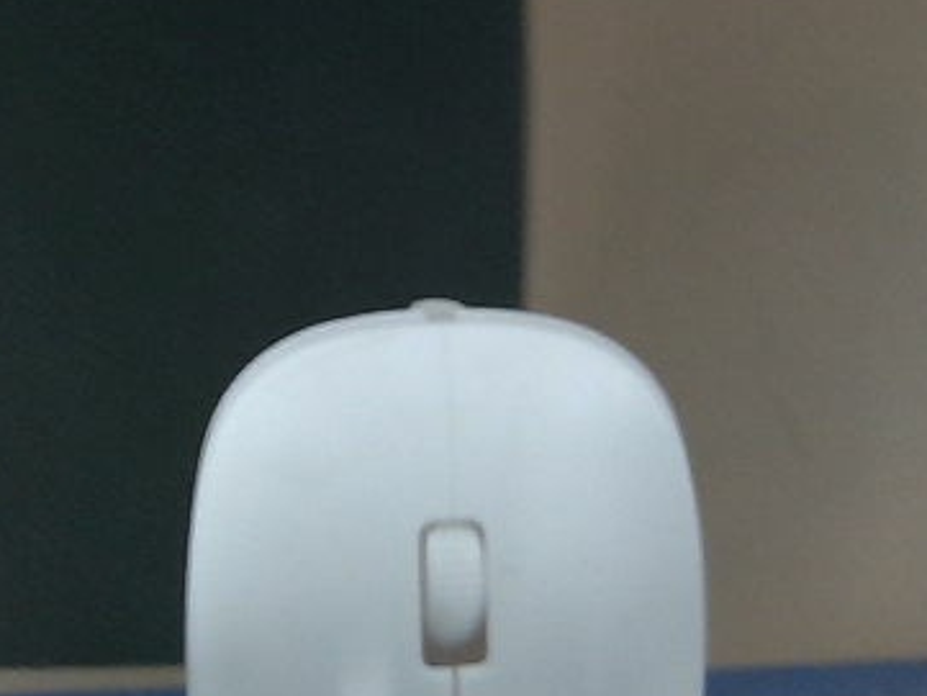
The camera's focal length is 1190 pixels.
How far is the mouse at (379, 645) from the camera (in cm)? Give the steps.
Real size ~ 5.7 cm
Edges: (188, 645), (702, 645)
Apparent size = 702 - 188 = 514 px
Distance = focal length * real size / apparent size = 1190 * 5.7 / 514 = 13.2 cm
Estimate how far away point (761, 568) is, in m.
0.24
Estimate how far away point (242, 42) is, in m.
0.21
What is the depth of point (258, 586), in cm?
13.0
